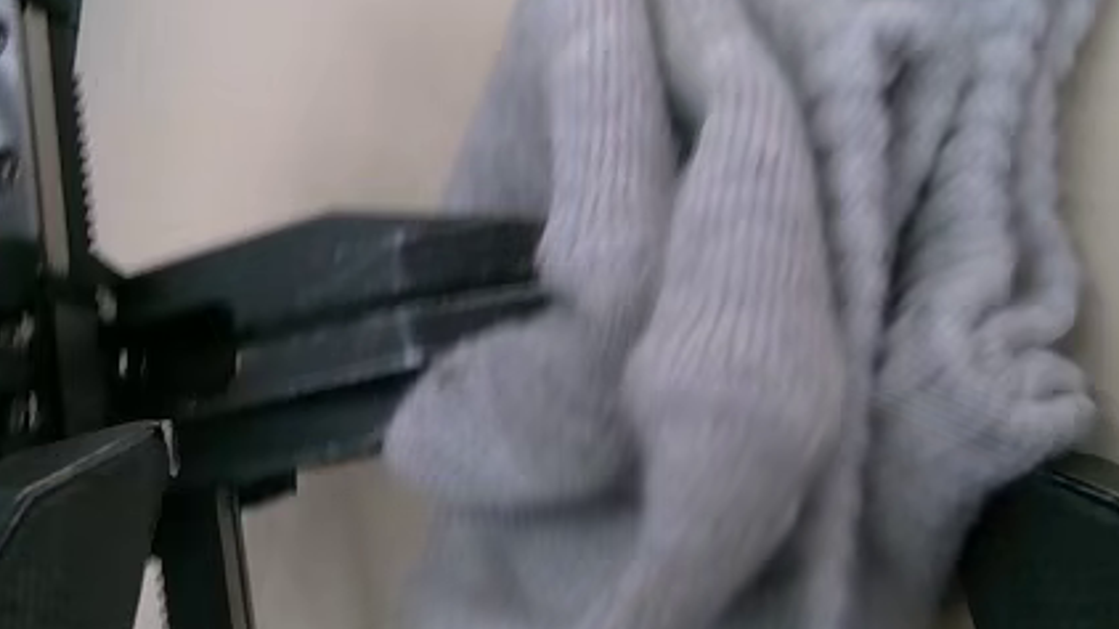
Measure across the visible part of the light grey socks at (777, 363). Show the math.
Actual size ≈ 5.3 cm
Opposite edges: (458, 345), (1088, 382)
Apparent size = √((1088 − 458)² + (382 − 345)²) = 631 px
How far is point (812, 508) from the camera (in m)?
0.079
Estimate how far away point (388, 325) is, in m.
0.114
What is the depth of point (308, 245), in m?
0.123
